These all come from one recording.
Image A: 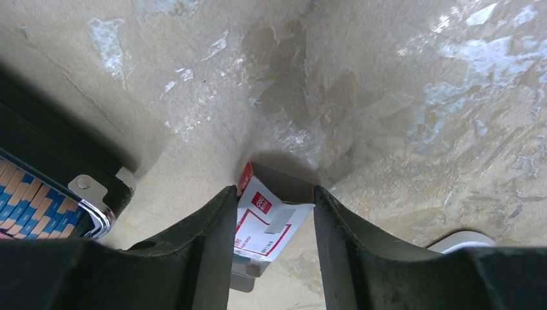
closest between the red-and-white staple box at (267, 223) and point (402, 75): point (402, 75)
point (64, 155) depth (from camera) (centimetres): 12.3
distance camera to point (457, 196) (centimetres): 14.1
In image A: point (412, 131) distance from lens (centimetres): 12.0
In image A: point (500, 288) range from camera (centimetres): 3.0
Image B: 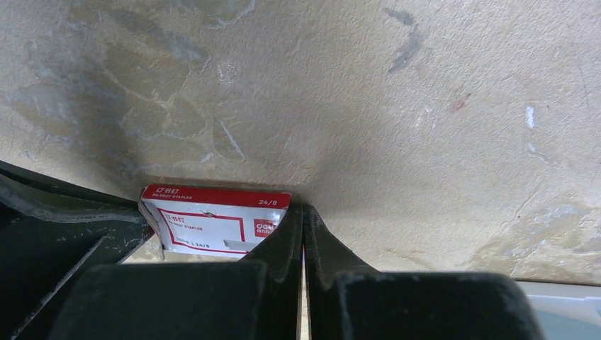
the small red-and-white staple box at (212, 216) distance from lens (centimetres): 14.2
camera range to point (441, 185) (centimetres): 13.4
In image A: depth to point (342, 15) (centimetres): 9.5
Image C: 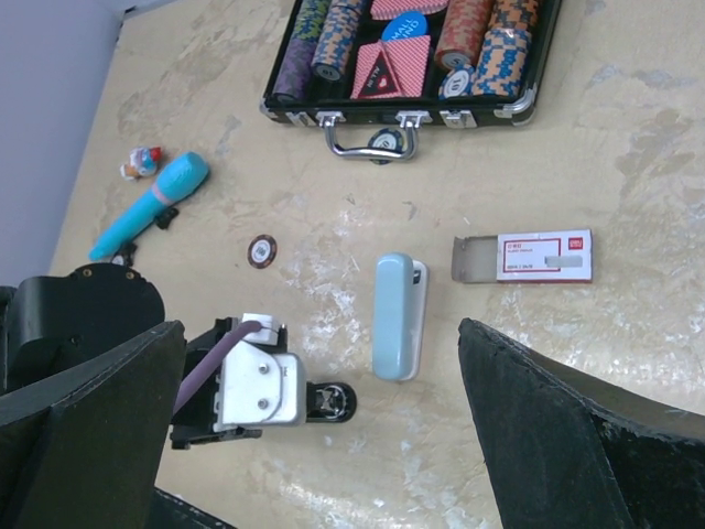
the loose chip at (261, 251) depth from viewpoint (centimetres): 53.8
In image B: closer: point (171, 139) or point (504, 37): point (504, 37)
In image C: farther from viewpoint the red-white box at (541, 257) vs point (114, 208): point (114, 208)
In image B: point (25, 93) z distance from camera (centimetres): 12.3
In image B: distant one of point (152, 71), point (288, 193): point (288, 193)
